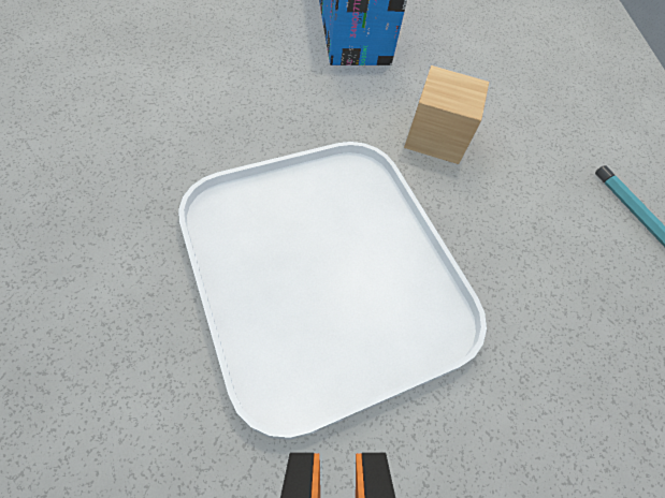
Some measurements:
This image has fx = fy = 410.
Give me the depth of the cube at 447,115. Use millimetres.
About 277 mm from the camera.
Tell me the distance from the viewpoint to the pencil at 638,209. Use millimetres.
The camera is 293 mm from the pencil at 638,209.
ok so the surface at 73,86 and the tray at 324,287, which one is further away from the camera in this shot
The surface at 73,86 is the farther one.
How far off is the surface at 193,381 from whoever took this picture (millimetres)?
Close to 215 mm.
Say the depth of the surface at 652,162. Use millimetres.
Roughly 329 mm.
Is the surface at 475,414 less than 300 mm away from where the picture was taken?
Yes
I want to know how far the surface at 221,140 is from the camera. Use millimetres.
It's 301 mm away.
